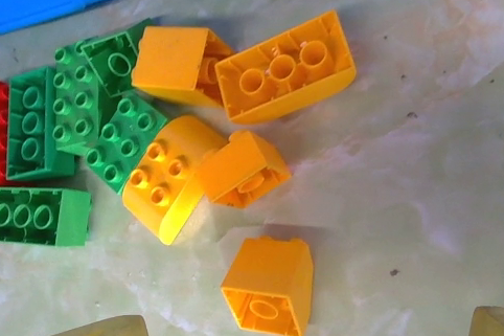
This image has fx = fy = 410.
From the image, the width of the orange lego at <267, 286> is estimated at 3.9 centimetres.
The real-world distance between the green brick at <45, 217> and the orange lego at <267, 286> is approximately 14.7 centimetres.
Of the orange lego at <267, 286> and the green brick at <45, 217>, nearest the camera position is the orange lego.
